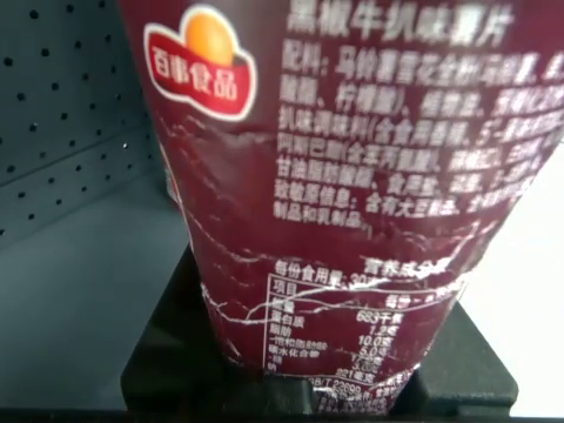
Please tell me the depth of the spot at x=31, y=314 as seen from the camera. Answer: Looks like 26.9 cm.
Find the distance between the spot at x=47, y=173 and the camera. Answer: Its depth is about 30.4 cm.
Find which of the spot at x=20, y=229 and the spot at x=89, y=374 lies farther from the camera. Answer: The spot at x=20, y=229 is the farther one.
Let me know the depth of the spot at x=66, y=74. Answer: 27.8 cm, roughly.
From this vantage point, how far off is the spot at x=11, y=256? Answer: About 29.9 cm.
does the camera sit more than 10 cm from the spot at x=9, y=208
(yes/no) Answer: yes
